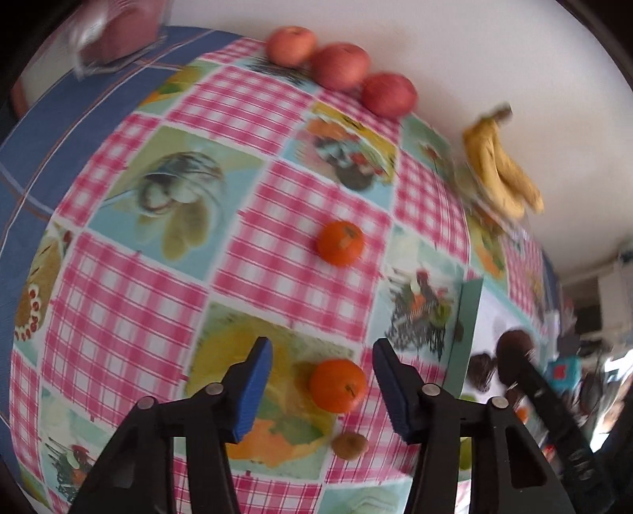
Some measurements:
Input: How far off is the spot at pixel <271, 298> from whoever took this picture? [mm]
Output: 162 mm
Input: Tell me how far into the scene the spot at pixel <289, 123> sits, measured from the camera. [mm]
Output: 197 mm
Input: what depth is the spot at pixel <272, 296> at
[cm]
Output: 16.2 cm
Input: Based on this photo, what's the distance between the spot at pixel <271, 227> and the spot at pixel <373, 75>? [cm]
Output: 25.2 cm
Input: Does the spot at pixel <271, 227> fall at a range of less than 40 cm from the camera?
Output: yes
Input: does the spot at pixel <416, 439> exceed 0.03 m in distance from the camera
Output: yes
